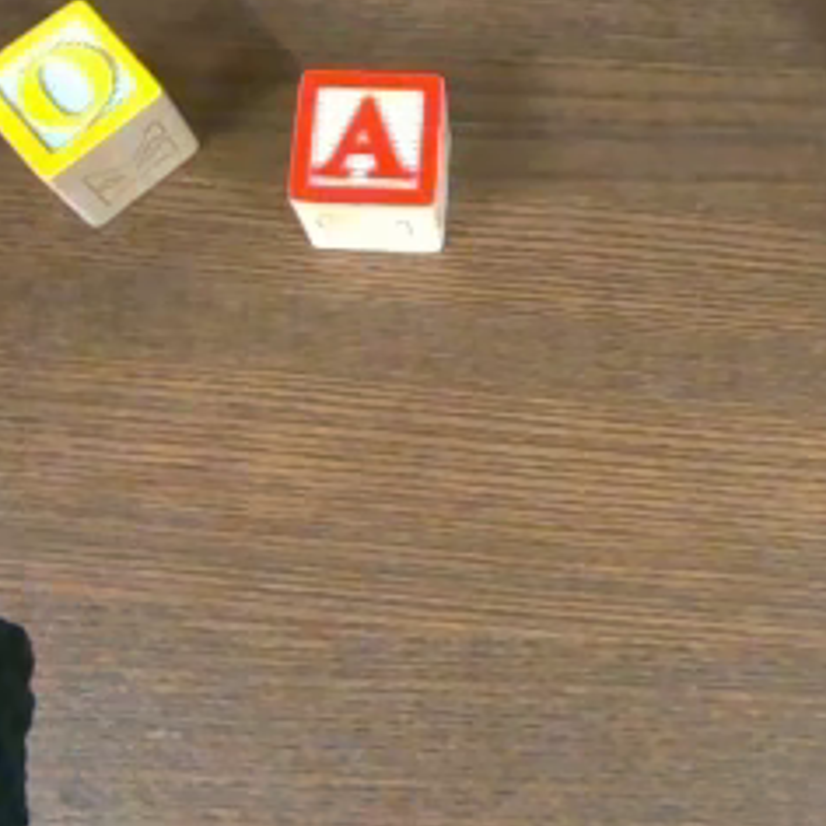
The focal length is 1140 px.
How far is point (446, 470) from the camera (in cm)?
24.7
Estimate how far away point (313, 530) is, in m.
0.24
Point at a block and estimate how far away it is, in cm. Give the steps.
Pixel: (68, 96)
Endpoints: (21, 40), (146, 187)
Size in the image = √((146 − 21)² + (187 − 40)²) = 193 px
True size ≈ 4.0 cm
Depth = focal length × true size / size in the image = 1140 × 4.0 / 193 = 23.6 cm
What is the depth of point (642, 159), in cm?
27.2
